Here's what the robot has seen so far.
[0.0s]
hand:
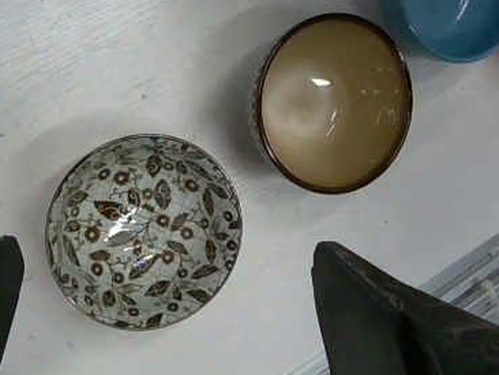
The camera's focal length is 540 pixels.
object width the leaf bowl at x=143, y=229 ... 12 centimetres
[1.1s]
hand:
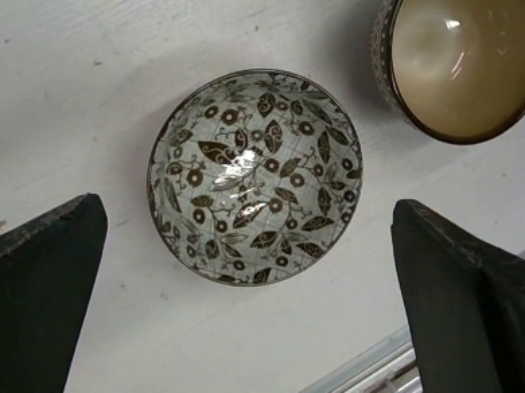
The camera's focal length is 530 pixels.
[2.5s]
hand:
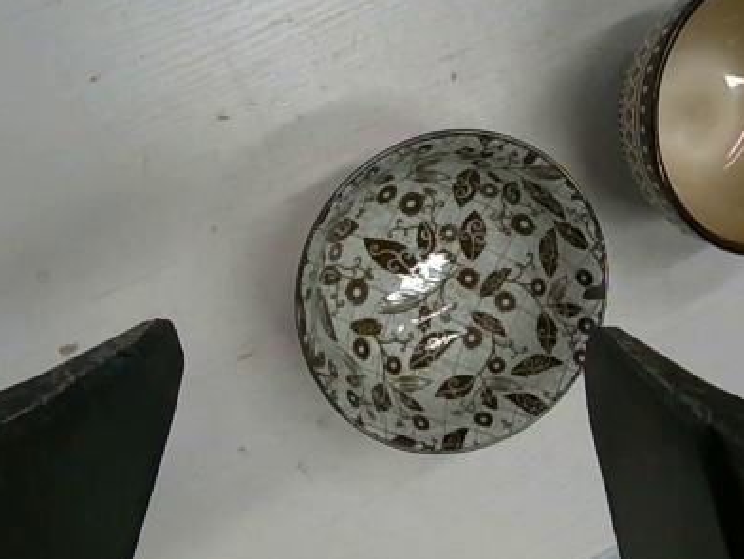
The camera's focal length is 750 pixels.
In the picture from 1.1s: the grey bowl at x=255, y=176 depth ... 33 centimetres
